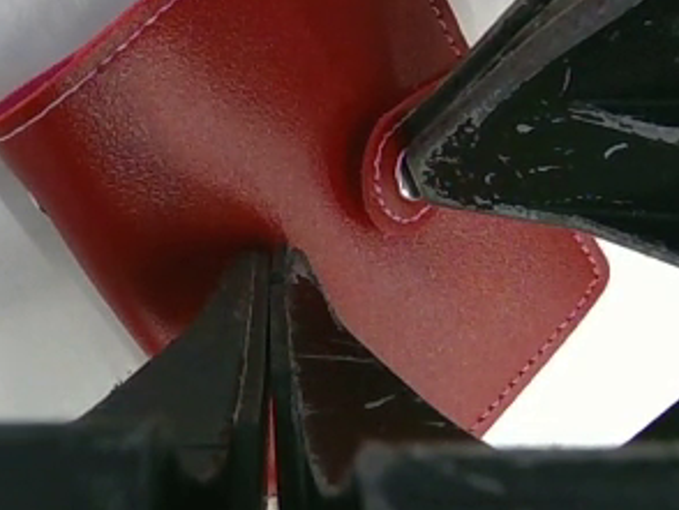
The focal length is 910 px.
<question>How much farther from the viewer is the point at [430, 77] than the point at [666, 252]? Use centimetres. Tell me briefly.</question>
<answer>2.9 centimeters behind.</answer>
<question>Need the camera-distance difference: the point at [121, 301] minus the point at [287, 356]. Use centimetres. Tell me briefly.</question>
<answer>4.1 centimeters farther.</answer>
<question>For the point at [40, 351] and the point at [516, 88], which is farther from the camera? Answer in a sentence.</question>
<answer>The point at [40, 351] is the farther one.</answer>
